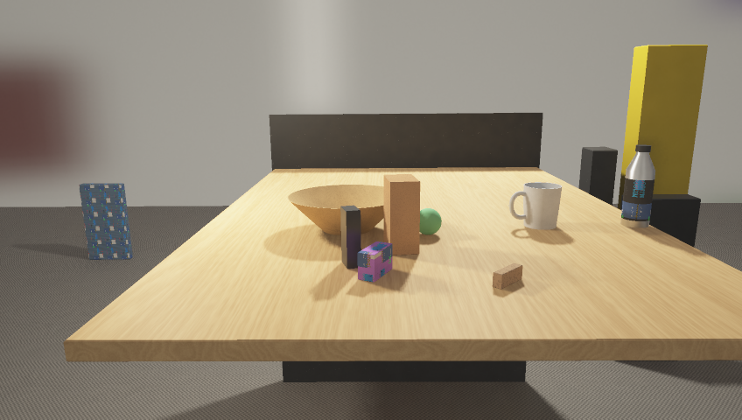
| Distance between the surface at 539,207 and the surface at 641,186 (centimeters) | 22.5 |
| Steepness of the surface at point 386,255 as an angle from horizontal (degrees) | 90 |
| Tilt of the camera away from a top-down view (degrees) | 77 |
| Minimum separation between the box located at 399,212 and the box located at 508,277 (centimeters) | 18.7 |
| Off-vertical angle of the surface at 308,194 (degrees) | 43 |
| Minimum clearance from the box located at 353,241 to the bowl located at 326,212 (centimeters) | 9.0 |
